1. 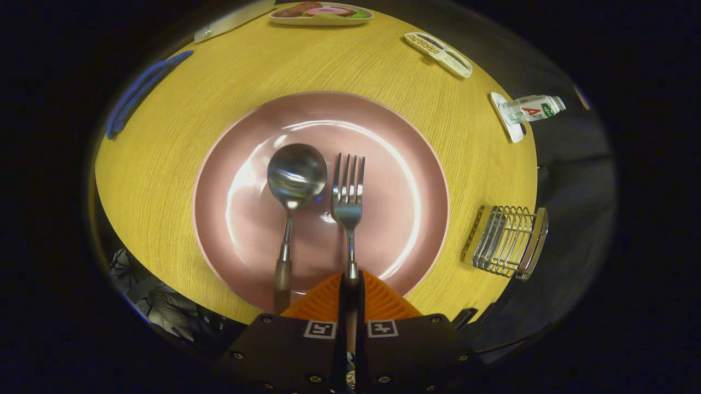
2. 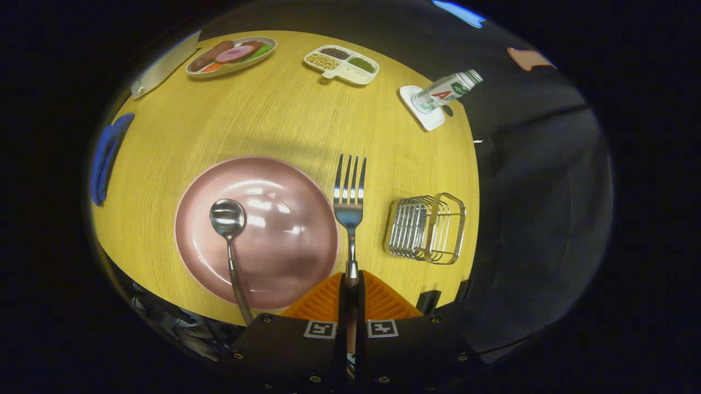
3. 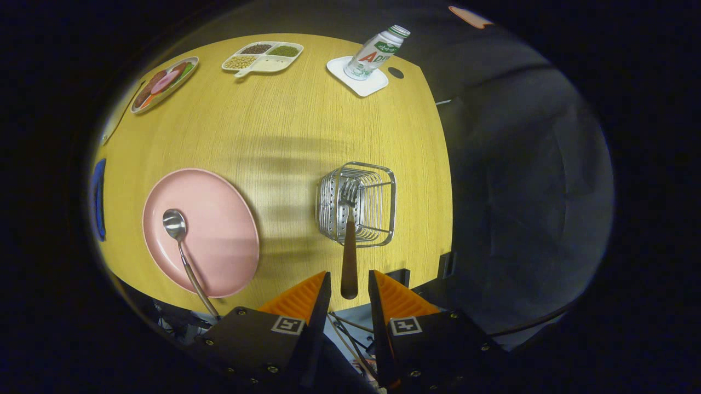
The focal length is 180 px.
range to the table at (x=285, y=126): 25.3 centimeters
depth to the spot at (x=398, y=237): 33.7 centimeters
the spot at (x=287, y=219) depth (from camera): 24.7 centimeters
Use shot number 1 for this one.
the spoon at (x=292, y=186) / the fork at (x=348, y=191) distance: 4.5 centimeters
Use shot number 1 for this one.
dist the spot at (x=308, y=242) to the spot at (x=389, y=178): 9.0 centimeters
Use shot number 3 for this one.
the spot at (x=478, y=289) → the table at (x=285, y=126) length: 95.3 centimeters
